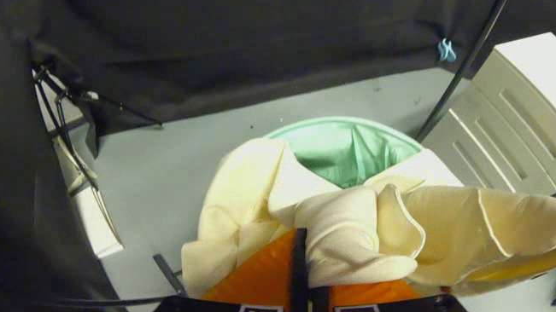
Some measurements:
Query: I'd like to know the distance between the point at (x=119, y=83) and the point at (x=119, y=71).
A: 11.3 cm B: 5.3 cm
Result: B
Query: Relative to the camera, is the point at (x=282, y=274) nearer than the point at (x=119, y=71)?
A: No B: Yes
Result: B
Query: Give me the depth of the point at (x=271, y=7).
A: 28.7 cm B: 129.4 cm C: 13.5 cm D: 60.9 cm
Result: D
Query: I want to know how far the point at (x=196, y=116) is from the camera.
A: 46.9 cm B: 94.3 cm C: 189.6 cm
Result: B
